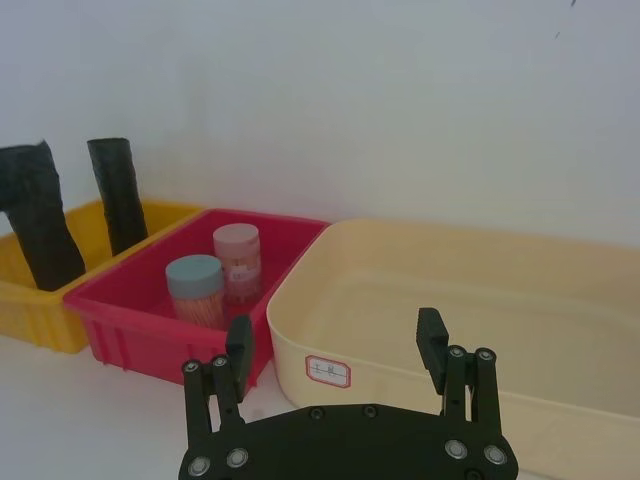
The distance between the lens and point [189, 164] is 54.6 centimetres.
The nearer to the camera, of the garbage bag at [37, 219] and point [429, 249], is the garbage bag at [37, 219].
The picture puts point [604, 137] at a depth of 37.9 centimetres.
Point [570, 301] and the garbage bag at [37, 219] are 55.1 centimetres apart.
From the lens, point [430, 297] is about 44.5 centimetres away.
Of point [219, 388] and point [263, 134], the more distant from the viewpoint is point [263, 134].
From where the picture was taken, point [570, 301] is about 42.2 centimetres away.
